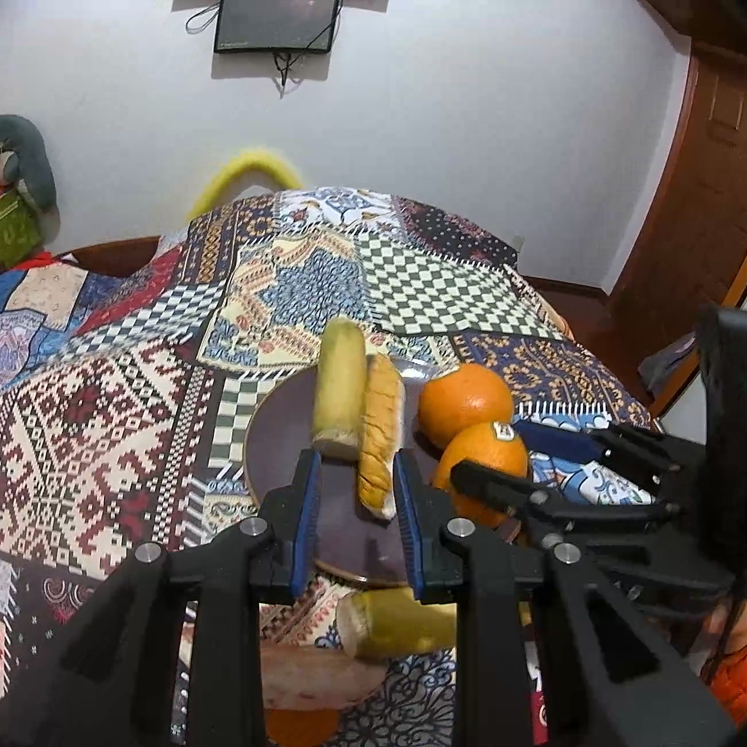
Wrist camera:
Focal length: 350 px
<question>Tapping the patchwork cloth @ (89,437) on its left edge sends it which way, toward the centre or away from the centre of the image?</question>
<answer>toward the centre</answer>
<question>Would lifting the patchwork cloth @ (89,437) straight up in the picture leave it on the left side of the image?</question>
<answer>yes</answer>
